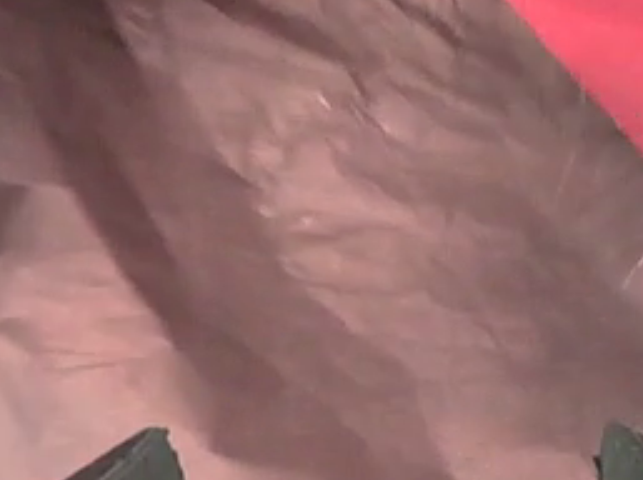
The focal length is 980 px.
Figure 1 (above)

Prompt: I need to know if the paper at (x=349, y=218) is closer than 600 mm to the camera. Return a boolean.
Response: true

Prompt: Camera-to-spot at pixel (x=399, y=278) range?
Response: 271 mm

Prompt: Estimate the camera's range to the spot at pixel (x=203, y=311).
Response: 299 mm

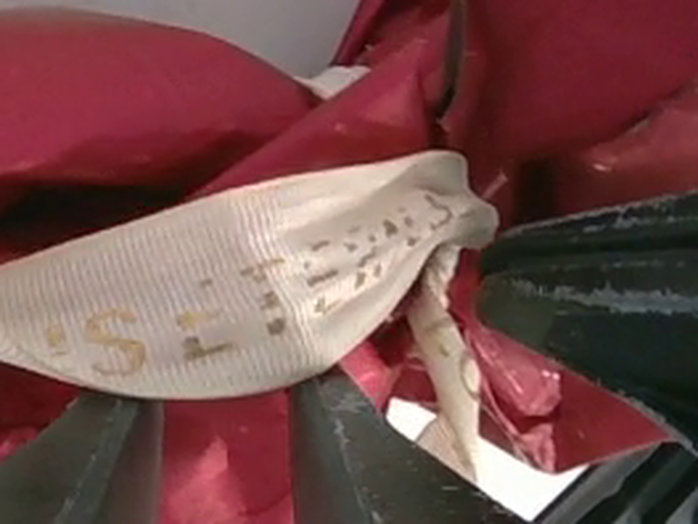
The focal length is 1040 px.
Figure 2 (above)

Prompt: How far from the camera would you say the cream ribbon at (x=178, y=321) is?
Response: 128 mm

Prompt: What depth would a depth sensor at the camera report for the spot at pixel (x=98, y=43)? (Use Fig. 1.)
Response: 299 mm

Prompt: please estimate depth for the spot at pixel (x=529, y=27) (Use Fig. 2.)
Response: 172 mm

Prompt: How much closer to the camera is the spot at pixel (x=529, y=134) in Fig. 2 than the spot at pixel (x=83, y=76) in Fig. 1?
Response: 126 mm

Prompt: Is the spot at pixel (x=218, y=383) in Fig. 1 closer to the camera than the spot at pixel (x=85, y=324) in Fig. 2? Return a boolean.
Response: false

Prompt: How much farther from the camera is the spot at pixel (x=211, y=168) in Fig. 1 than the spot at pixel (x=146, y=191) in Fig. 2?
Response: 142 mm

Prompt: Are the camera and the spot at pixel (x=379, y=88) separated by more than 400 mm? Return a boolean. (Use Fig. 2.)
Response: false

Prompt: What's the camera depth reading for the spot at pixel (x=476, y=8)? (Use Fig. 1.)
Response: 247 mm

